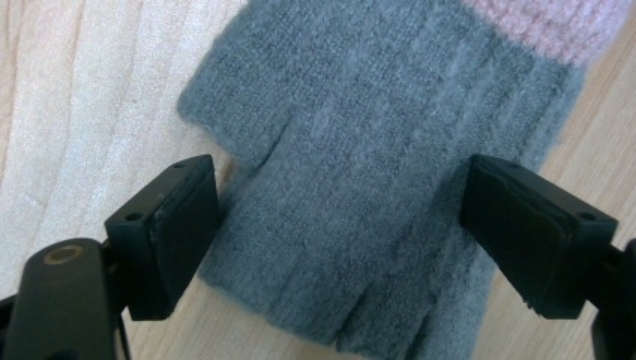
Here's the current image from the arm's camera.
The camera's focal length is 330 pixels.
Prompt: Are the camera and the point at (119,50) more than 200 millimetres apart? Write 1 for yes and 0 for no.
Response: 0

Prompt: How far is the point at (72,56) from where the picture was taken, in millimetres? No need to be exact. Say it as you would aloud.
Response: Ninety-eight millimetres.

Prompt: The point at (465,299) is how far from the camera, in millimetres? No need to be exact. Say it as you would aloud.
Response: One hundred one millimetres.

Prompt: Quick one: depth of the point at (273,192), in millimetres? No need to be exact. Say it as you would aloud.
Response: Ninety-two millimetres.

